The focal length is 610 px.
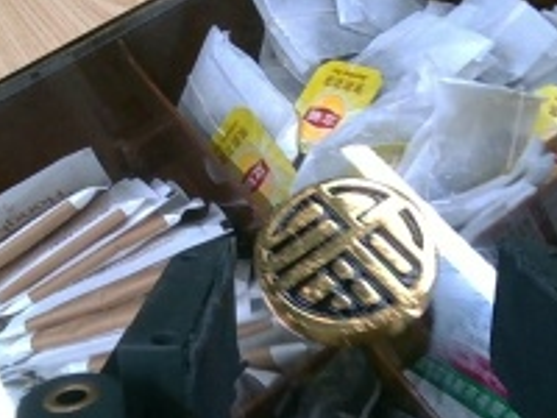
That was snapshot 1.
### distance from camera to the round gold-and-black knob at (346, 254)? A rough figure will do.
0.11 m

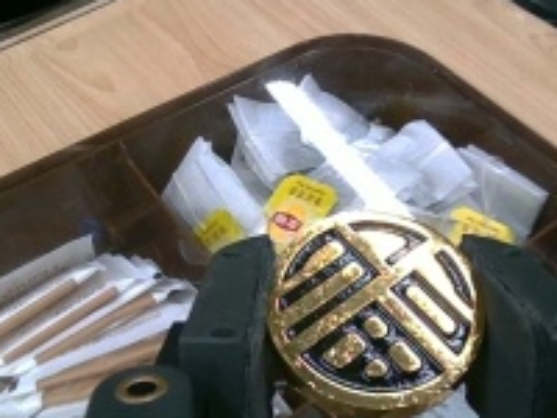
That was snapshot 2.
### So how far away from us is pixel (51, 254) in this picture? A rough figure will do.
0.22 m

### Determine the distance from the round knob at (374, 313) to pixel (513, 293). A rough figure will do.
0.02 m

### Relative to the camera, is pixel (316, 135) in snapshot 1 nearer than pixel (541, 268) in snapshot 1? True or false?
false

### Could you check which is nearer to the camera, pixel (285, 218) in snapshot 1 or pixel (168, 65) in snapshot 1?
pixel (285, 218) in snapshot 1

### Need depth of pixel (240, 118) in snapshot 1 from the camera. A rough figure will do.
0.19 m

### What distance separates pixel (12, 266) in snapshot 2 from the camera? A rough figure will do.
0.22 m

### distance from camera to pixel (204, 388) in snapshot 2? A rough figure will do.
0.07 m

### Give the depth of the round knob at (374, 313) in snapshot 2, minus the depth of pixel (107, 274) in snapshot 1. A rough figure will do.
-0.08 m

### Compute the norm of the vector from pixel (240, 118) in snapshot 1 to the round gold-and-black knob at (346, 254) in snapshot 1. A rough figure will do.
0.09 m

